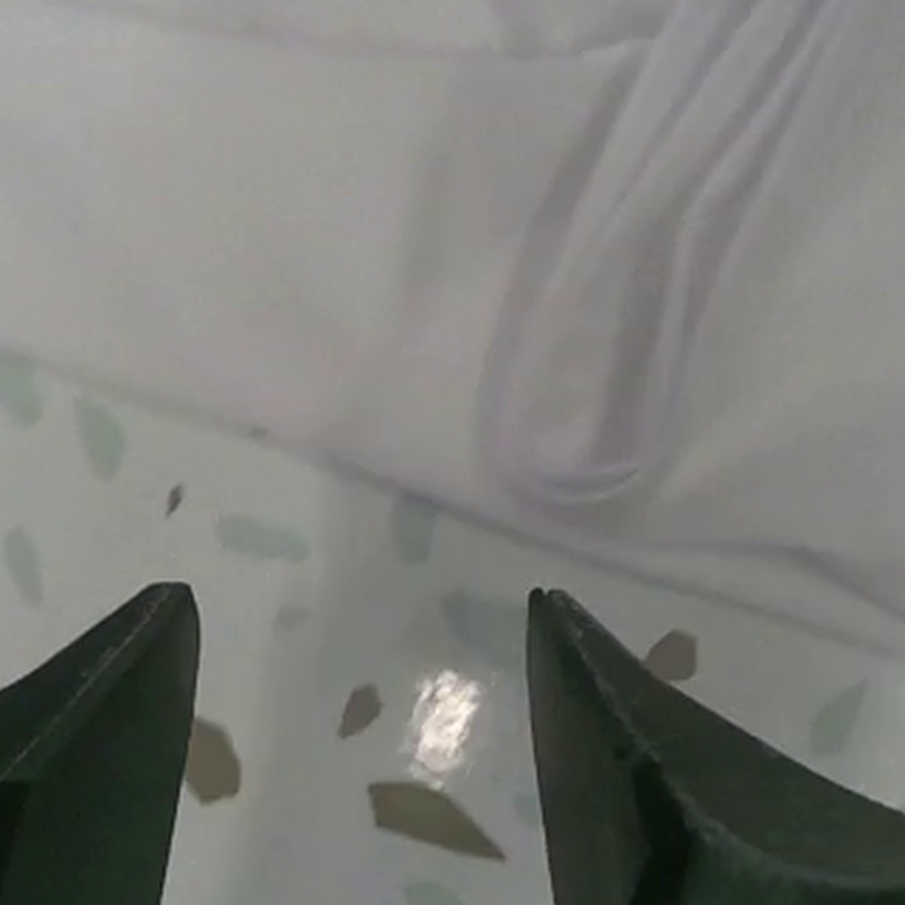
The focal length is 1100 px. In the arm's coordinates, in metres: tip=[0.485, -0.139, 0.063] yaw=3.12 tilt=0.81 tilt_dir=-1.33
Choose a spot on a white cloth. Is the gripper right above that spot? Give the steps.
White cloth: pixel (262, 85)
Going straight down, the gripper lands at: (439, 552)
Gap right in the image ≈ -0.031 m
Gap up in the image ≈ 0.081 m
Image right, in the arm's axes = (cos(yaw), sin(yaw)) = (cos(3.12), sin(3.12)) = (-1.000, 0.022)
Image up, in the arm's axes = (-sin(yaw), cos(yaw)) = (-0.022, -1.000)
Move = gap right × image right + gap up × image up = -0.031 × (-1.000, 0.022) + 0.081 × (-0.022, -1.000) = (0.029, -0.082) m
Target = tip + move = (0.485, -0.139) + (0.029, -0.082) = (0.514, -0.221) m
Distance to move = √(0.029² + (-0.082)²) = 0.087 m
Lined up (within 0.02 m)? 0.087 ≥ 0.02, so no
